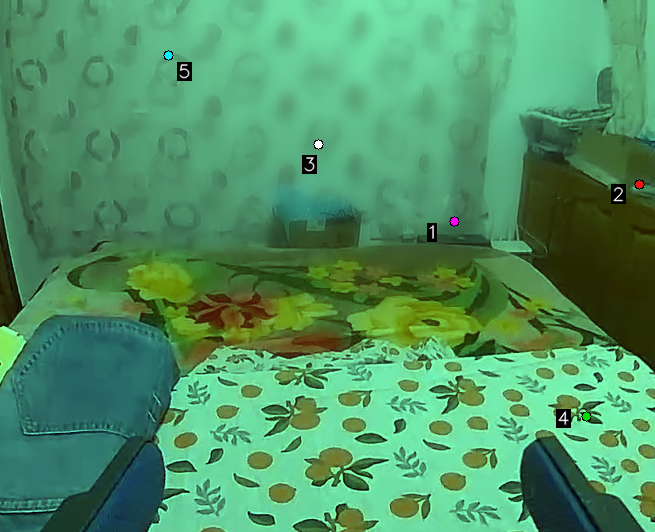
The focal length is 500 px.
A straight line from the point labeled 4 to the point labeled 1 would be 6.1 feet long.
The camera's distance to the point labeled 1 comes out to 7.3 feet.
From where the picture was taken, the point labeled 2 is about 5.1 feet away.
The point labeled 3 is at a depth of 6.8 feet.
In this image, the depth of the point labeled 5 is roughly 6.1 feet.
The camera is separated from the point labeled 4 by 1.4 feet.
